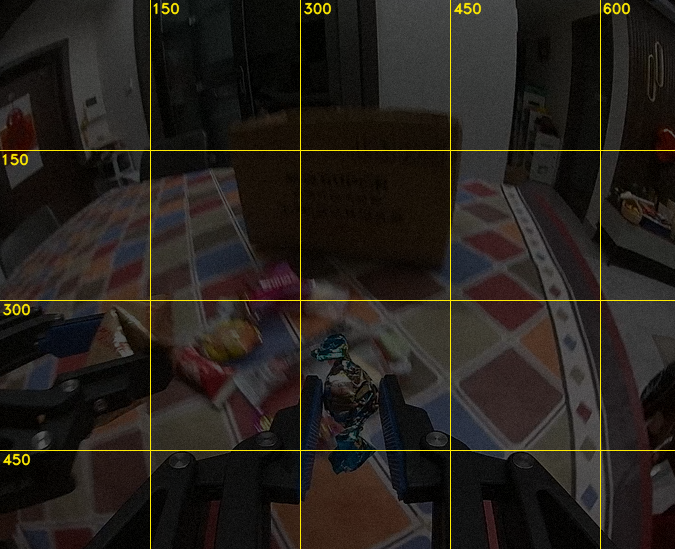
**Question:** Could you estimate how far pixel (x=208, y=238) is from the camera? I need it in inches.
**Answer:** about 15.7 inches

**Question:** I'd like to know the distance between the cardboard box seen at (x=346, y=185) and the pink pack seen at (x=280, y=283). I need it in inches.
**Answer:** about 4.3 inches

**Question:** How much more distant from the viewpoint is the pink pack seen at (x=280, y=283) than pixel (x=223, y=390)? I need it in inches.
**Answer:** about 2.4 inches

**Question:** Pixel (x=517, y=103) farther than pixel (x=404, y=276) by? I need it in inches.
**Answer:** about 94.9 inches

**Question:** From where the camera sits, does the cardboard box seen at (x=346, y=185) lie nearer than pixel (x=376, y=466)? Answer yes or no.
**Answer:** no

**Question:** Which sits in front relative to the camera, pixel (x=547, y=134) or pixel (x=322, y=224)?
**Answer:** pixel (x=322, y=224)

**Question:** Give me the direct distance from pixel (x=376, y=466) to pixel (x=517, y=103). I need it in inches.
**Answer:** about 160.6 inches

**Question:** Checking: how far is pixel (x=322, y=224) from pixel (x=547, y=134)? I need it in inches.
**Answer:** about 134.3 inches

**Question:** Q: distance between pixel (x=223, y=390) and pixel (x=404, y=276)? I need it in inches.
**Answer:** about 7.9 inches

